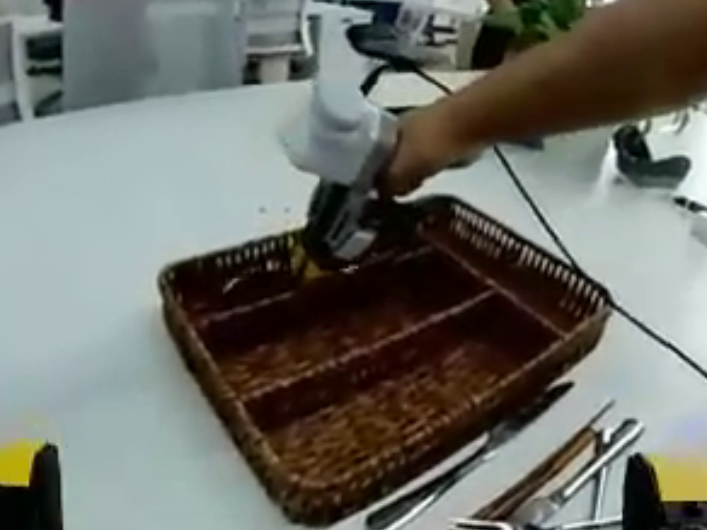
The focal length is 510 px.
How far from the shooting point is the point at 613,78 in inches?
10.71

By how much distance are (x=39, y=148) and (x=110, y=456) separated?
0.654 m

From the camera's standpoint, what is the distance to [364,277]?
46.3cm

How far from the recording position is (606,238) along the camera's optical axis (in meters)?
0.648

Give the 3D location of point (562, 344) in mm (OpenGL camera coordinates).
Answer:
(168, -67, -386)

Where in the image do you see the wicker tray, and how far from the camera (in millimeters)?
[381, 352], 385 millimeters

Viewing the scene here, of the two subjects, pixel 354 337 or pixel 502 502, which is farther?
pixel 354 337

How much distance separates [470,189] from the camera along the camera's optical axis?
2.437 feet

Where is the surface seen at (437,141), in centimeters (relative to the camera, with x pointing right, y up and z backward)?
(6.1, 8.9, -36.2)

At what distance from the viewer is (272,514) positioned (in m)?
0.297

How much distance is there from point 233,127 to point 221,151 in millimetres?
130

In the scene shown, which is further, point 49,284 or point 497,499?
point 49,284

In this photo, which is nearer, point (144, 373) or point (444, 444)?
point (444, 444)

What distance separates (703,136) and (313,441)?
1.525 metres

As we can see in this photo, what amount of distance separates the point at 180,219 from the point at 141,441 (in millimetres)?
327

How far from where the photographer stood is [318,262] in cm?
44.6

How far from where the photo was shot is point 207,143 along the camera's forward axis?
808mm

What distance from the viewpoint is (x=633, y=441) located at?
0.357 m

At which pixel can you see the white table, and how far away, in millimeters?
(54,286), 456 millimeters
